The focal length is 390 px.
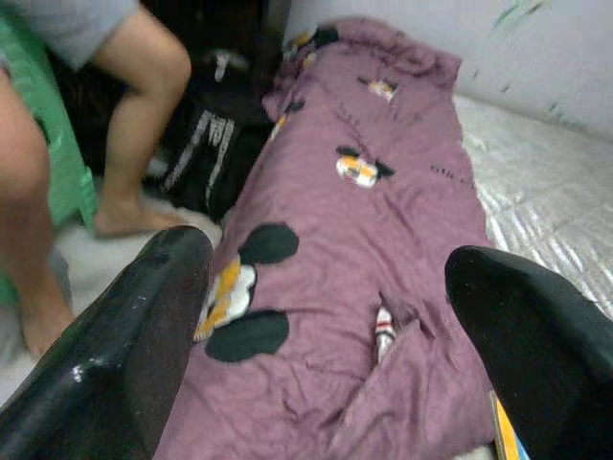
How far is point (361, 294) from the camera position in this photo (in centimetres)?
48.9

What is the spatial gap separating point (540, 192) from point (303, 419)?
86.1cm

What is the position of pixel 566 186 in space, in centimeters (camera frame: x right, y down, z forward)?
(67.5, -11.8, 100.3)

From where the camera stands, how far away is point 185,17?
0.935 meters

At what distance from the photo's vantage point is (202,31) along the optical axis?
0.960 metres

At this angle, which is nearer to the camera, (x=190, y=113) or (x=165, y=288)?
(x=165, y=288)

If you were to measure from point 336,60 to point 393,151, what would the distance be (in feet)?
1.547

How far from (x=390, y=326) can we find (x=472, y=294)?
0.365 metres

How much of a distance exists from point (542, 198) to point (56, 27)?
3.457 feet

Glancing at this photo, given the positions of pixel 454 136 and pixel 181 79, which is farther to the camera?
pixel 454 136

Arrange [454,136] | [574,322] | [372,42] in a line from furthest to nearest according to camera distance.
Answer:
[372,42], [454,136], [574,322]

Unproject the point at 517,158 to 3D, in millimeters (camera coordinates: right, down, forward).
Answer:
(576, -200, 1056)

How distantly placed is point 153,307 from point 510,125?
141.6 cm

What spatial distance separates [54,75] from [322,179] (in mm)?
575

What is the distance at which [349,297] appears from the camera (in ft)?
1.583

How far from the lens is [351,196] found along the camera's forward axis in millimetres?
690

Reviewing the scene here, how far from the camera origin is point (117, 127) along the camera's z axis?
0.828 metres

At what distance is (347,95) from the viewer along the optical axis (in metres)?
0.999

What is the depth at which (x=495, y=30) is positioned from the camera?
1.226m

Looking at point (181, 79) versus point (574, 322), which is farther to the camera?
point (181, 79)

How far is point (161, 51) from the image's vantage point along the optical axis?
76.4cm

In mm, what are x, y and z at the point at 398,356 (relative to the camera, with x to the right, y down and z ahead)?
(90, 123, 381)

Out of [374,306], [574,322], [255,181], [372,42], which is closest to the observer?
[574,322]
